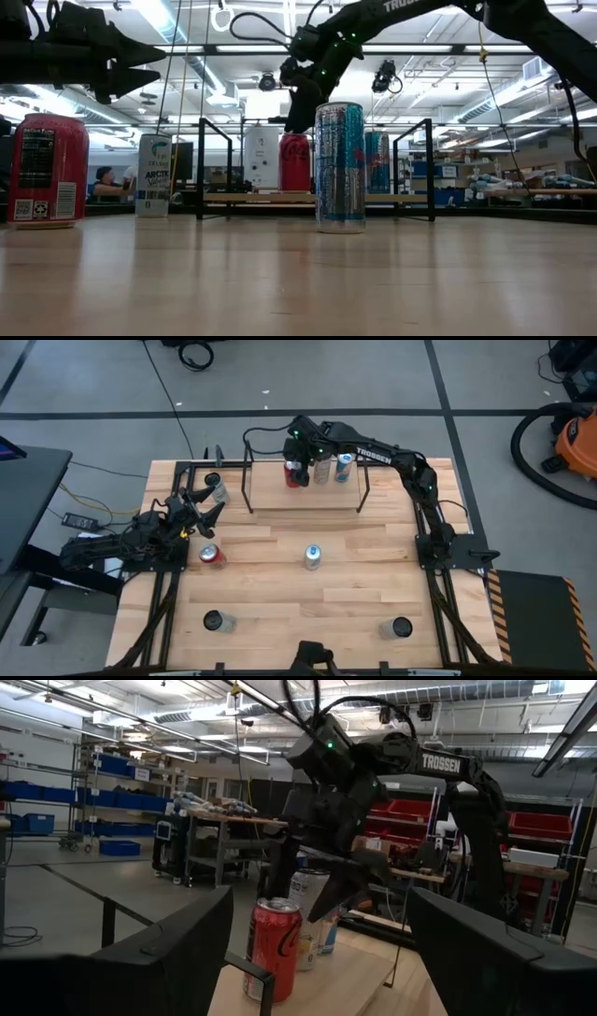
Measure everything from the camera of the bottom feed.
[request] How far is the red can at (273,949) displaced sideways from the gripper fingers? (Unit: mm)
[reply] 42 left
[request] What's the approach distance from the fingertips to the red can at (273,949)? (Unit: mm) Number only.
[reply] 200
